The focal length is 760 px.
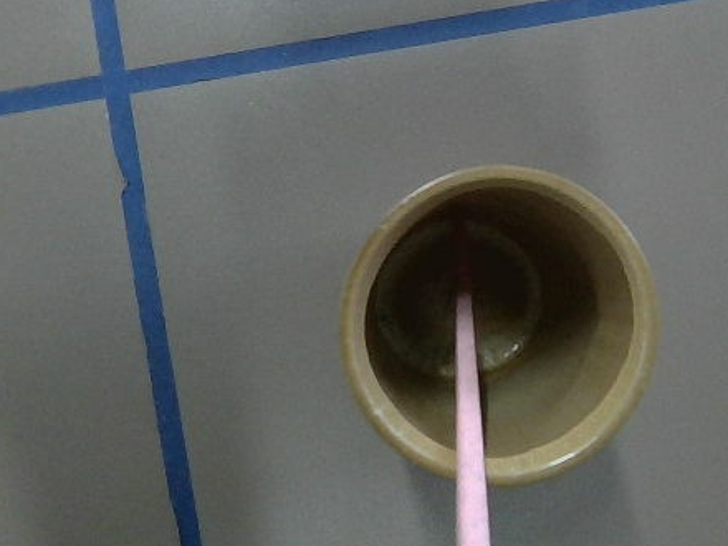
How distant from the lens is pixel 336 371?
1.079 feet

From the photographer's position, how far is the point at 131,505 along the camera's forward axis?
333mm

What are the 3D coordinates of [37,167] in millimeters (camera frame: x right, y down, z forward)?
(-137, -44, 330)

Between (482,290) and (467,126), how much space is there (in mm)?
71

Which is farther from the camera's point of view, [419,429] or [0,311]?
[0,311]

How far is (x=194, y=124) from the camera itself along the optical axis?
327mm

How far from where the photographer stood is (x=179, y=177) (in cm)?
32.8

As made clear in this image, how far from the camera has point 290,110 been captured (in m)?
0.326

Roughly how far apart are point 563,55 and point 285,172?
13.0cm

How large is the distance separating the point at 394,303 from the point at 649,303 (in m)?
0.132

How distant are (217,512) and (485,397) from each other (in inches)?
5.08

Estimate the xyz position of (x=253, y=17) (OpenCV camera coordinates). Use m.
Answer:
(-0.047, -0.109, 0.325)

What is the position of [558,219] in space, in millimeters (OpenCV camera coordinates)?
(58, -16, 224)

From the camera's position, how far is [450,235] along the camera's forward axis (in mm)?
313

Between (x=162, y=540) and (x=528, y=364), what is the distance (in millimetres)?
171

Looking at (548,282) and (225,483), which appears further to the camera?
(225,483)

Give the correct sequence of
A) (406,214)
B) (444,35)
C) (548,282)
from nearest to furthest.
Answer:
(406,214) → (548,282) → (444,35)

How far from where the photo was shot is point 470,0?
1.054 ft

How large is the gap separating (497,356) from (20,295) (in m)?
0.200

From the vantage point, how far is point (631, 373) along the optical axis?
19.7 cm

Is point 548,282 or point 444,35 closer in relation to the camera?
point 548,282

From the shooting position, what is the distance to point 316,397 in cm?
33.0

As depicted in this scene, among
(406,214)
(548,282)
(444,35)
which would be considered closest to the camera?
(406,214)
